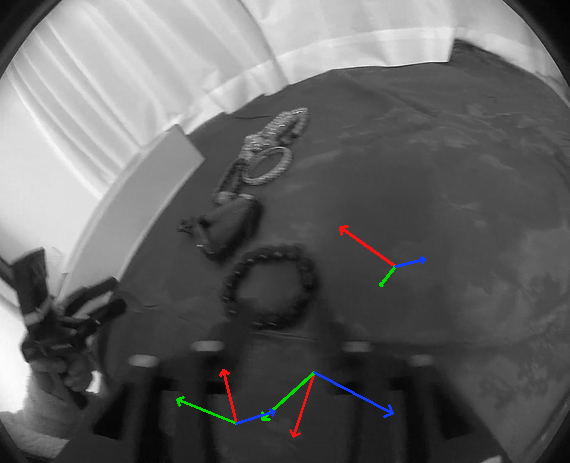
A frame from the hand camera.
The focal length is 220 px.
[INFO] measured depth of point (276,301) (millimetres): 148
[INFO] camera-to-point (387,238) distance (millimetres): 134
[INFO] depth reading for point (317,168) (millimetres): 207
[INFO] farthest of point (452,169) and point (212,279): point (212,279)
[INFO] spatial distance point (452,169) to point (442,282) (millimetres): 100
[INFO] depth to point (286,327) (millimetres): 134
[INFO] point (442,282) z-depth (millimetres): 101
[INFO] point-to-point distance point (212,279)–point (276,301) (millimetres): 75
